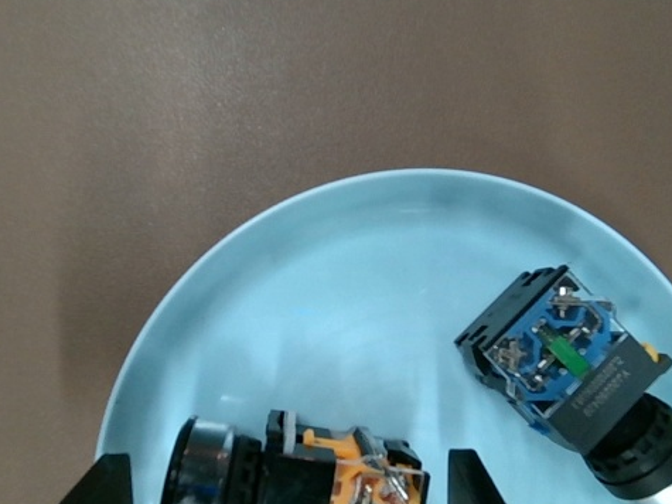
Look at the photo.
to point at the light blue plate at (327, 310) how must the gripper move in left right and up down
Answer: right 0.4 in, up 1.8 in
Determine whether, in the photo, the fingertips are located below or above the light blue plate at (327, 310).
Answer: below
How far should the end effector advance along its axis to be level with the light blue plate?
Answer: 0.4 in
